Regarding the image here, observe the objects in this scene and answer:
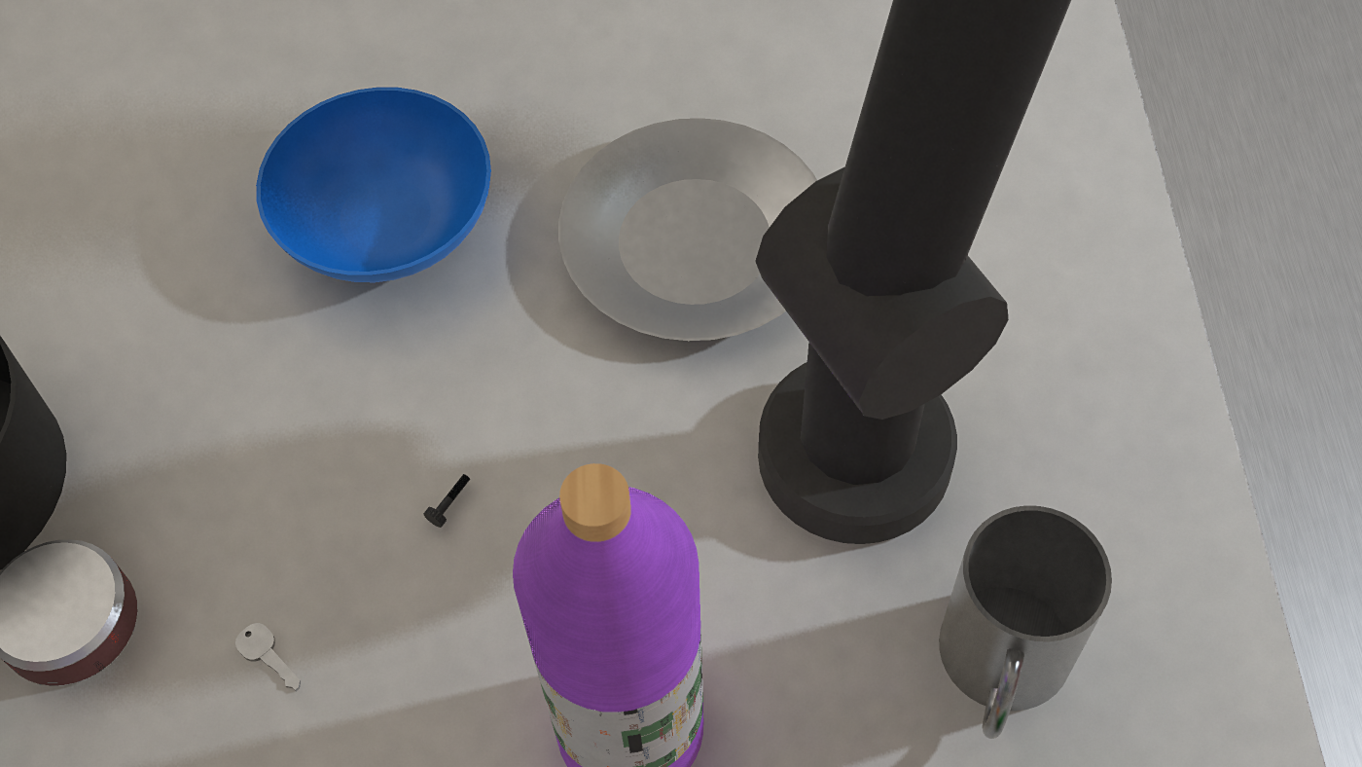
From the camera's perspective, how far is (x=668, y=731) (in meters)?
0.86

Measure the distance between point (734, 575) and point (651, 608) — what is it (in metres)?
0.28

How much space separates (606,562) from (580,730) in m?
0.17

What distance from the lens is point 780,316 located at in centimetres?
110.5

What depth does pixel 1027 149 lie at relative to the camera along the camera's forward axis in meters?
1.17

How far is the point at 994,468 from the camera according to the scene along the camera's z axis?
41.07 inches

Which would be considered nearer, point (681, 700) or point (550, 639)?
point (550, 639)

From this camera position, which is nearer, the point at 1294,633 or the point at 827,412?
the point at 827,412

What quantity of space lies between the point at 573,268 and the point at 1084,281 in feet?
1.15

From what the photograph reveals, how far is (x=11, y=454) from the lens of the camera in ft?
3.20

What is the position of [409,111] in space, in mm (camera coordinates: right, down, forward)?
(-195, -195, 1161)

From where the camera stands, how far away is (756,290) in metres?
1.11

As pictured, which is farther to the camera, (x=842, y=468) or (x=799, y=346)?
(x=799, y=346)

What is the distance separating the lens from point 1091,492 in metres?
1.03

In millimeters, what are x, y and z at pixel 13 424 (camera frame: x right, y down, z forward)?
(-402, 25, 972)

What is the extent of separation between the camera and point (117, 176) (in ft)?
3.87

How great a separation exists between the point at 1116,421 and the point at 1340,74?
1216 millimetres
